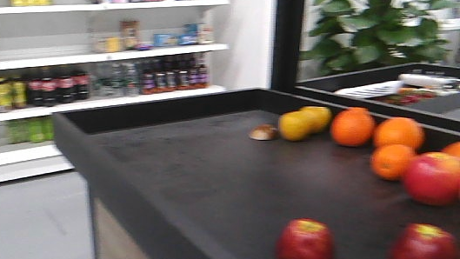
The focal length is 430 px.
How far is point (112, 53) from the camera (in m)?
2.815
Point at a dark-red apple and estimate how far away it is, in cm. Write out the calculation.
Pixel: (304, 250)
Opposite edges: (275, 251), (333, 251)
Size in pixels = 333 − 275 = 58 px
True size ≈ 7.1 cm
Distance from the camera = focal length × true size ÷ size in pixels = 430 × 7.1 ÷ 58 = 52.6 cm
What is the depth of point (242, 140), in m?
1.164
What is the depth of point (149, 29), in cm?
317.9
